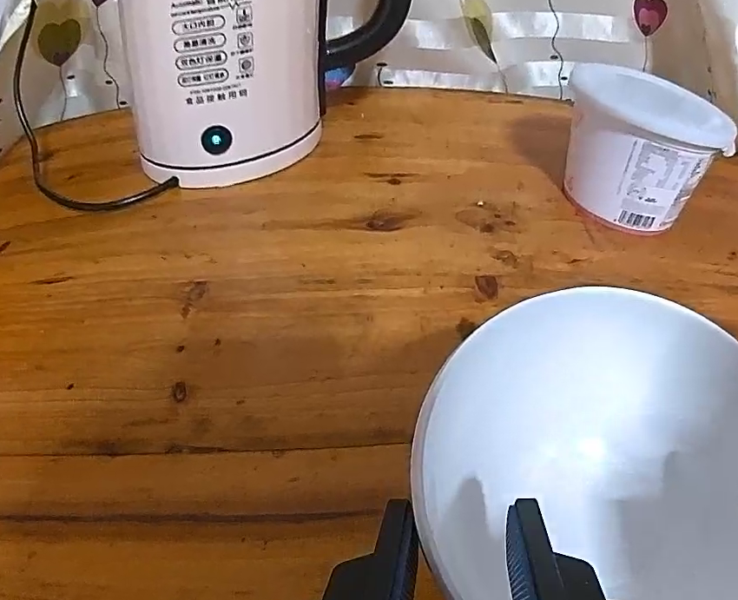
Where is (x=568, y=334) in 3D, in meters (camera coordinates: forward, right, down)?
(0.145, 0.057, 0.009)

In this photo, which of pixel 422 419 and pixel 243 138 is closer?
pixel 422 419

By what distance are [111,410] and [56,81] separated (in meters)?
0.437

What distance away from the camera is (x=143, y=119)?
338 millimetres

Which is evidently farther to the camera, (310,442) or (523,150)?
(523,150)

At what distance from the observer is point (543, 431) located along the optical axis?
0.484 ft

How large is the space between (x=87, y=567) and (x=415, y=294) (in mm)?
206

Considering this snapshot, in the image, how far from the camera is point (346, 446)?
0.707 feet

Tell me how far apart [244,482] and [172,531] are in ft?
0.120

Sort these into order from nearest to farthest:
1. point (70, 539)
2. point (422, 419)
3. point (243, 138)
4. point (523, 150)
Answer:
point (422, 419) < point (70, 539) < point (243, 138) < point (523, 150)

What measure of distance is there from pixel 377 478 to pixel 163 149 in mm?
270

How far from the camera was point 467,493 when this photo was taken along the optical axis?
0.126 metres

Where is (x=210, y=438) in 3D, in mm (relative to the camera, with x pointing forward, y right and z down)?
(218, -70, 57)

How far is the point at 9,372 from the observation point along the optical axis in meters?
0.244

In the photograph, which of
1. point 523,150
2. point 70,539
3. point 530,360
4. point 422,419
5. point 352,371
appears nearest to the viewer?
point 422,419

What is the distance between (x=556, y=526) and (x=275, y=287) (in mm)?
193

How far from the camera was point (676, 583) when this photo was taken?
11.8cm

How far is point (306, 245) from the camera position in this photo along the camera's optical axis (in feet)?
1.017

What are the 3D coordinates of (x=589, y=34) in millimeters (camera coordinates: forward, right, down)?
(483, 218, -292)

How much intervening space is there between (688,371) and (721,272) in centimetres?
22.8

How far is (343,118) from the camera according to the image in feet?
1.438

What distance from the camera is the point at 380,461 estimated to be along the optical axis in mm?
211
